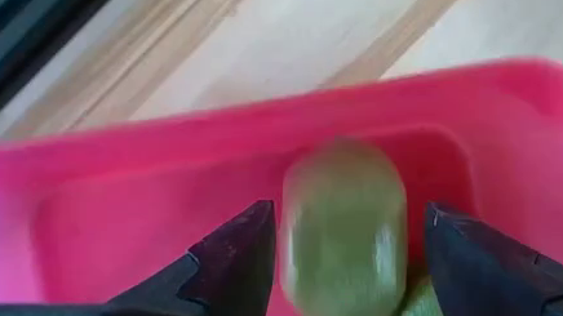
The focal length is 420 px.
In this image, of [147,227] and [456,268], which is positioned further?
[147,227]

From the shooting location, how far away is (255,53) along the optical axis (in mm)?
159

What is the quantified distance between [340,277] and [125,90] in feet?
0.354

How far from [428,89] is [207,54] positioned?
83 mm

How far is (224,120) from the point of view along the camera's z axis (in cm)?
15.2

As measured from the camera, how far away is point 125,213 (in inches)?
6.38

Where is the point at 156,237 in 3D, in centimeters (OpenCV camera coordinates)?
(-4.6, 3.0, 16.1)

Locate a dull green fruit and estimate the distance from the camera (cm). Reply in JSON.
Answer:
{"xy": [344, 236], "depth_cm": 11.3}

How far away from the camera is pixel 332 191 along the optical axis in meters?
0.115

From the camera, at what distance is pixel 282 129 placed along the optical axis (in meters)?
0.152

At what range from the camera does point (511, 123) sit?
0.144 metres

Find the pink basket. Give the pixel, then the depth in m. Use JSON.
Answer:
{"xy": [522, 120], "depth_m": 0.144}

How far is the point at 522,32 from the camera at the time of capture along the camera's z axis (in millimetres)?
148

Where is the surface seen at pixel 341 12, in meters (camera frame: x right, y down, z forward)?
(0.023, -0.055, 0.155)

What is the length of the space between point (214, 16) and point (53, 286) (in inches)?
4.68

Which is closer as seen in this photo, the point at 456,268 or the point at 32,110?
the point at 456,268

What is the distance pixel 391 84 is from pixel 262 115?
48 millimetres

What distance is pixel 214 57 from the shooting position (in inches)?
6.33

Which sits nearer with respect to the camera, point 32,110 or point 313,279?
point 313,279
